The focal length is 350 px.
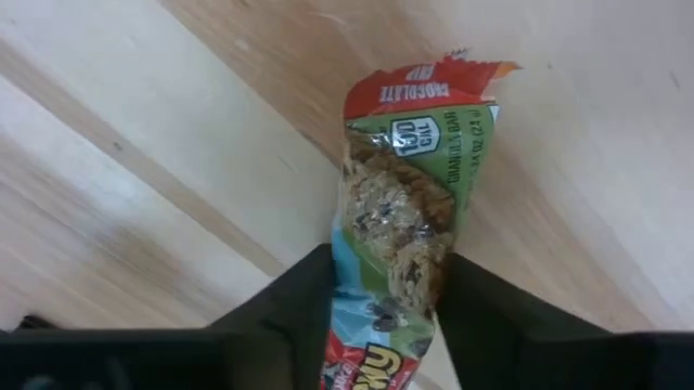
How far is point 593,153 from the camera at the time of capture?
8.8 centimetres

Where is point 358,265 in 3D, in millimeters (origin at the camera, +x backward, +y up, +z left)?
(-85, -17, -2)

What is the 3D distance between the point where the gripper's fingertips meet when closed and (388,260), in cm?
2.8

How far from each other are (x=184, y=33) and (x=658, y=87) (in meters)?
0.109

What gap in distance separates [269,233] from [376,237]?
3.6 centimetres

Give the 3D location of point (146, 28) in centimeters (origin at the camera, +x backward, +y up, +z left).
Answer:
(-7.8, 3.8, 4.5)

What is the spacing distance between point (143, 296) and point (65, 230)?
0.030 metres

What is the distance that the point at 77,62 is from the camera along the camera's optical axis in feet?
0.267

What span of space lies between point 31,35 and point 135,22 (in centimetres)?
2.4

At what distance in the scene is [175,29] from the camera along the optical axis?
0.256ft

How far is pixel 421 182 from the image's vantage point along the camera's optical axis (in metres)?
0.076

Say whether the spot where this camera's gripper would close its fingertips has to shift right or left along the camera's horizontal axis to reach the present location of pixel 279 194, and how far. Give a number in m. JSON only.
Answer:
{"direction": "left", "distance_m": 0.029}

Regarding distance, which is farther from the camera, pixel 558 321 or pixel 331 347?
pixel 331 347

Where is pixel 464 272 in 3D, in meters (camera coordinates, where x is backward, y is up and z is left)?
(-0.084, -0.018, -0.028)

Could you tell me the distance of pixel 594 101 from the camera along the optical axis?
8.3cm

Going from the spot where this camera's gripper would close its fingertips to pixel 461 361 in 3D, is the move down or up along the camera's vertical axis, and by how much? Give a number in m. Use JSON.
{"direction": "down", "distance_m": 0.020}

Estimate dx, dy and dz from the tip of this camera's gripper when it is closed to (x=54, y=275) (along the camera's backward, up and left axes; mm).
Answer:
(-1, -6, 103)

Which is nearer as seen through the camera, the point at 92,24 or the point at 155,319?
the point at 92,24

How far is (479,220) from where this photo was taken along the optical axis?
3.88 inches

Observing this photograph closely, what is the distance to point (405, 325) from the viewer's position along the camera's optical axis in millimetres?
89

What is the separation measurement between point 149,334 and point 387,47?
70mm

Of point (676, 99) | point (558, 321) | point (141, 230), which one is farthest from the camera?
point (141, 230)

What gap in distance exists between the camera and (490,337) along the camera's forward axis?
0.224ft

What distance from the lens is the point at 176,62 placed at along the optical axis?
81 mm

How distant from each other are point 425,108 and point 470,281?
3.9cm

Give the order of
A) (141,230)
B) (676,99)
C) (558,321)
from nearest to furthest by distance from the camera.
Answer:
1. (558,321)
2. (676,99)
3. (141,230)

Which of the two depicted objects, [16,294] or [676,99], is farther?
[16,294]
